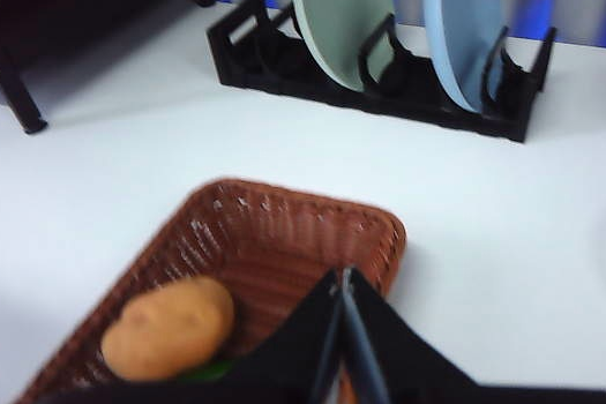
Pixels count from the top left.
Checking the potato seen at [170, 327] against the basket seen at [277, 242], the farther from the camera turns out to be the basket.
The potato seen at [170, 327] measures 0.059 meters across.
